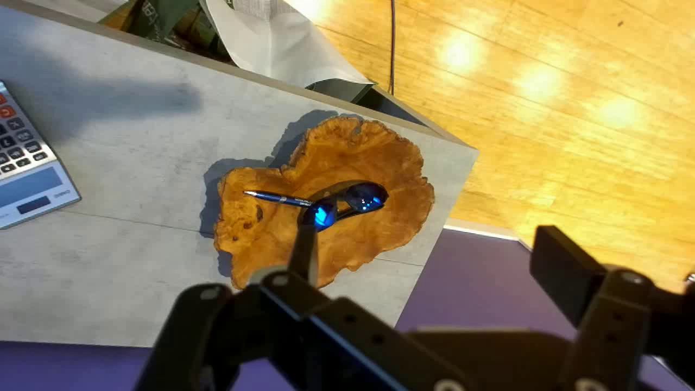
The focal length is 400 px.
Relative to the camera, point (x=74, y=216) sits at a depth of 50.1 cm.
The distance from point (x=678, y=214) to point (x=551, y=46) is 154.4 cm.
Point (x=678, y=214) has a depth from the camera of 237.1 cm.
